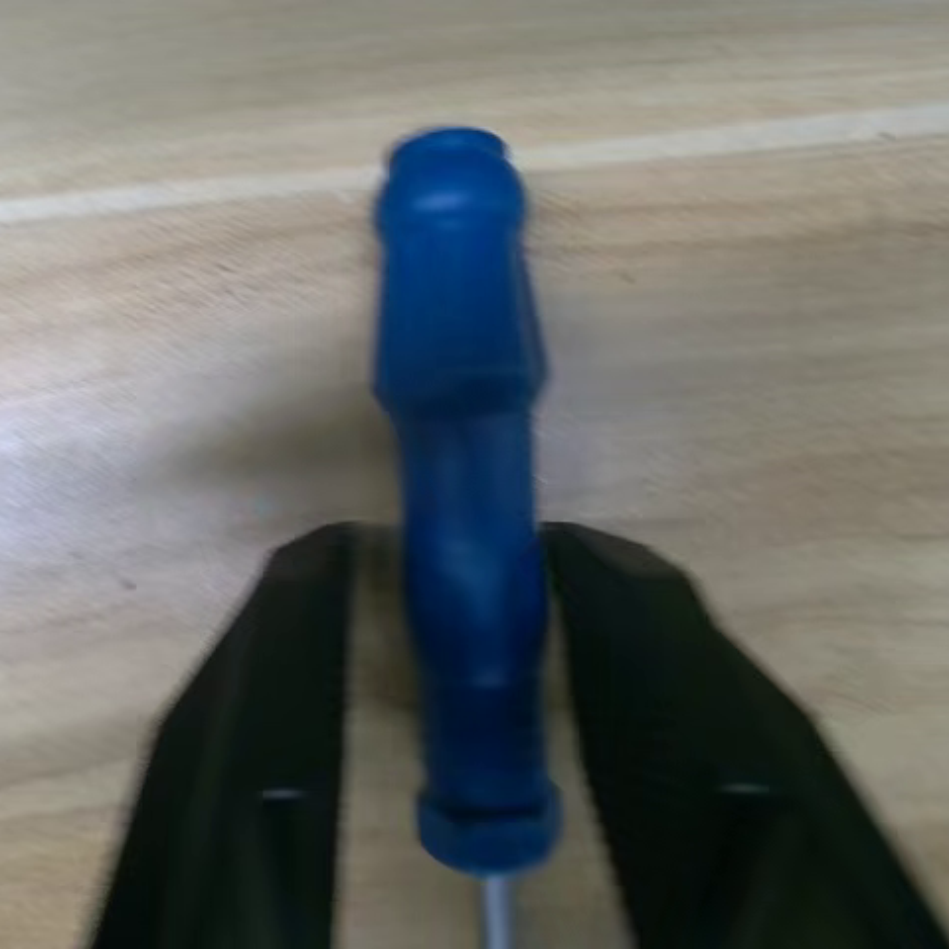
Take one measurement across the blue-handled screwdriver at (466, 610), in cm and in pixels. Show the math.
Physical size ≈ 8.9 cm
Endpoints: (452, 129), (475, 872)
Size in the image = sqrt((475 - 452)^2 + (872 - 129)^2) = 743 px
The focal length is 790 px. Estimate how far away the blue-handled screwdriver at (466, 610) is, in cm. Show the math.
Distance from the camera = focal length * physical size / size in the image = 790 * 8.9 / 743 = 9.5 cm
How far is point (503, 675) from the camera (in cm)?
9.2
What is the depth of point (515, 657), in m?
0.092
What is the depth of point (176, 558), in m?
0.109
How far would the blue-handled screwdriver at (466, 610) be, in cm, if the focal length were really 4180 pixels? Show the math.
Distance from the camera = focal length * physical size / size in the image = 4180 * 8.9 / 743 = 50.1 cm
